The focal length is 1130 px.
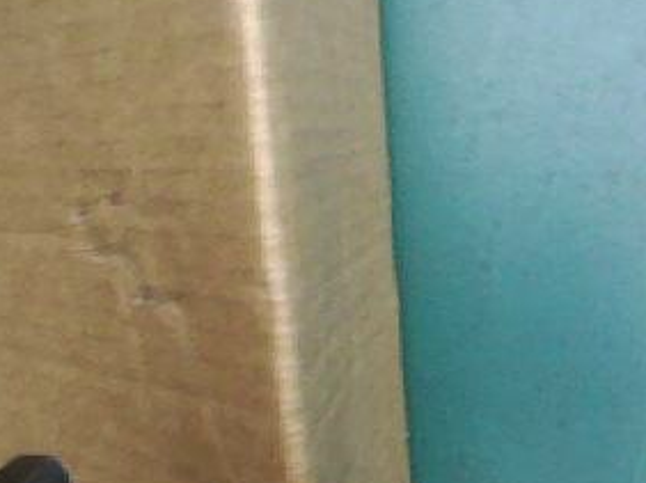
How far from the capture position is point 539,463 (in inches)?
9.74

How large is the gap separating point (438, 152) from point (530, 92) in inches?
0.93

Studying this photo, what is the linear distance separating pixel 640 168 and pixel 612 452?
62 millimetres

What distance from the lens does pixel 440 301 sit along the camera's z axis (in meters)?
0.250

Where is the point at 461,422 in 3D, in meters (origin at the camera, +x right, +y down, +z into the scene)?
(0.031, 0.040, 0.250)

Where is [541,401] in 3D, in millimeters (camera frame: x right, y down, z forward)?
(48, 35, 247)

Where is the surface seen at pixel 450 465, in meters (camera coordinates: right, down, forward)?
(0.028, 0.050, 0.251)

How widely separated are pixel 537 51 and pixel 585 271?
4.9 cm

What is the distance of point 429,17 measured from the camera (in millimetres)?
247

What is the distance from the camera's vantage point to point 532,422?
247mm

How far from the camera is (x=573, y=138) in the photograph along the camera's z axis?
243 mm

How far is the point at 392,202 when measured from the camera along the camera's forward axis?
0.250 m

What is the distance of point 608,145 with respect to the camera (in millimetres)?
242

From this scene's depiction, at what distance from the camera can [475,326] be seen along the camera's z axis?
0.248m

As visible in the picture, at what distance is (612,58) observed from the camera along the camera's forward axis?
0.790 ft
